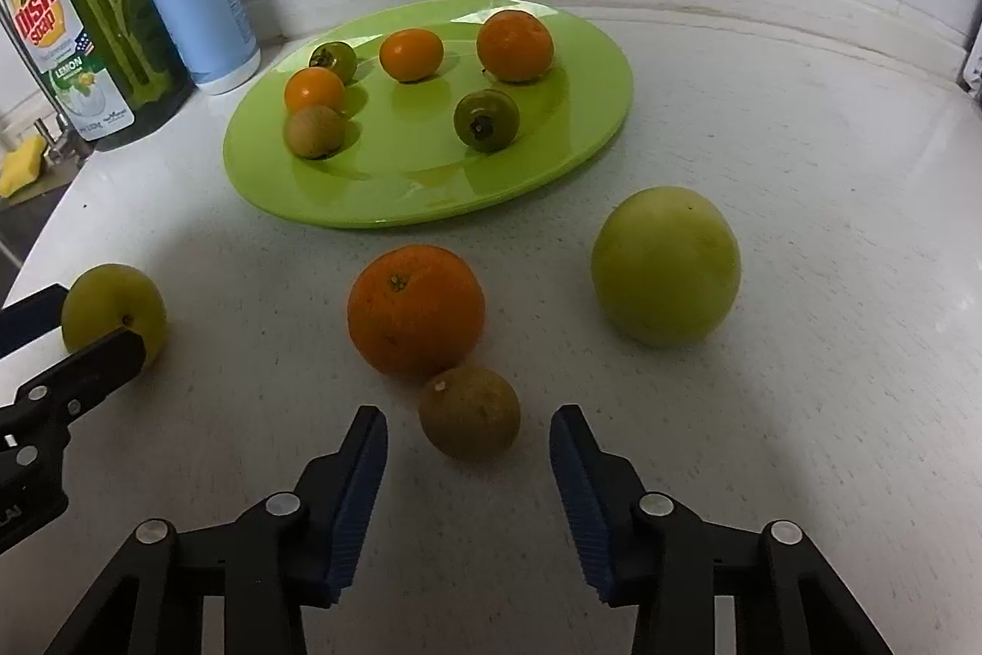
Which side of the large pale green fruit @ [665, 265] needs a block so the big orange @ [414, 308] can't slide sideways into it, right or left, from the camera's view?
Left.
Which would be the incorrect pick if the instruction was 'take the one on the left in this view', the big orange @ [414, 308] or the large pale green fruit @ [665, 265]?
The large pale green fruit.
